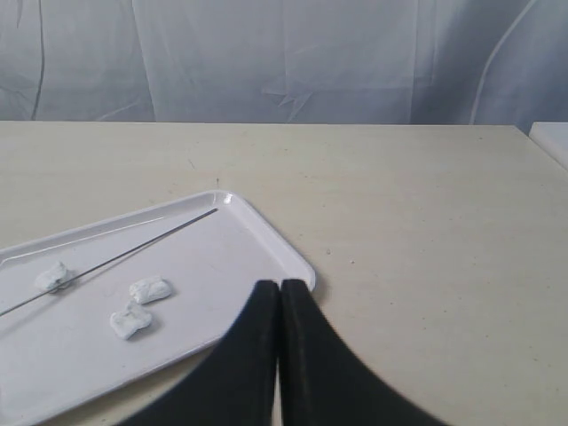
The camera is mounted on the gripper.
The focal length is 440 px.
Please identify which of the point at <212, 275> and the point at <450, 90> is nearest the camera.
Answer:
point at <212, 275>
Which object, the point at <555, 249> or the point at <20, 324>, has more distance to the camera?
Answer:
point at <555, 249>
Which one is closer to the lens, the point at <450, 127> or the point at <53, 161>, in this image?
Answer:
point at <53, 161>
